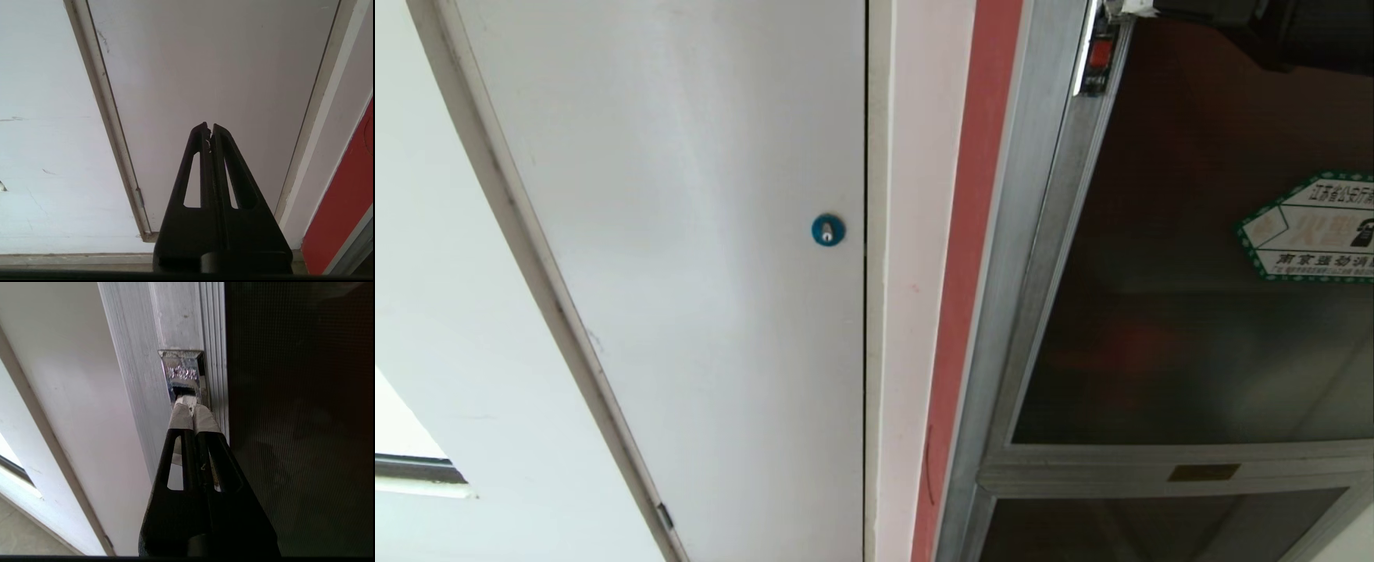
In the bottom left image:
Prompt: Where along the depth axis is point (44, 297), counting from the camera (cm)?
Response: 46.9 cm

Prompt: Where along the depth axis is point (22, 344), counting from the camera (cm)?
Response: 60.1 cm

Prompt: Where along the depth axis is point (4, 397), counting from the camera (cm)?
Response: 77.5 cm

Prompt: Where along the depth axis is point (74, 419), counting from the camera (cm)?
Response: 67.1 cm

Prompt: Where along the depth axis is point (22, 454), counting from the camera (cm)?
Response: 101.0 cm

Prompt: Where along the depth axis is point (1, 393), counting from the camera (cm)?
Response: 76.4 cm

